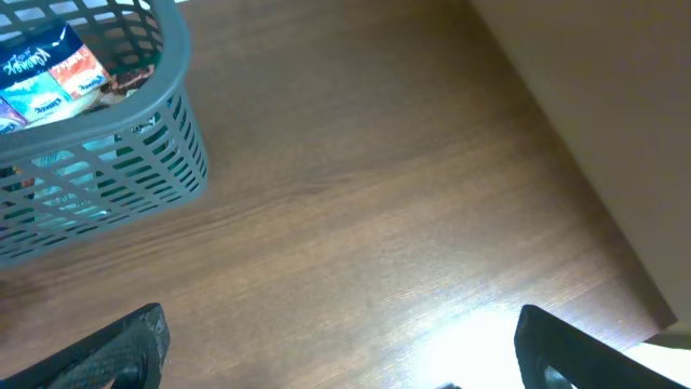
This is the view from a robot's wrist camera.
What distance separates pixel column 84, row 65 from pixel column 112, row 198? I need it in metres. 0.185 metres
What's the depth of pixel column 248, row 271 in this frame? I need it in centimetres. 47.8 centimetres
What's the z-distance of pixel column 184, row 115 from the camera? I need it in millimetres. 340 millimetres
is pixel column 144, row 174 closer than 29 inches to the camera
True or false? true
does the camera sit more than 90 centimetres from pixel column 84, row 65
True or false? false
